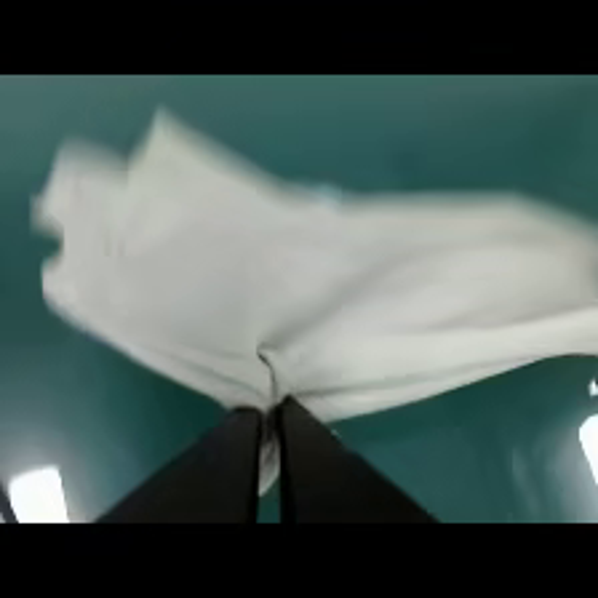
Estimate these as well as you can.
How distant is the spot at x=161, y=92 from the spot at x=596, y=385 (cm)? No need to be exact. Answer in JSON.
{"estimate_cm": 40}
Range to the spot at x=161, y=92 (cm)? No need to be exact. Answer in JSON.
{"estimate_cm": 52}
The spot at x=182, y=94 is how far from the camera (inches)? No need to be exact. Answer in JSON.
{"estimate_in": 20}
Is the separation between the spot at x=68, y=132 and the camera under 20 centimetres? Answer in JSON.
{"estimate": false}
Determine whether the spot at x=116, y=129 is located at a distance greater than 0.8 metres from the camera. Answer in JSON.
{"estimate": false}
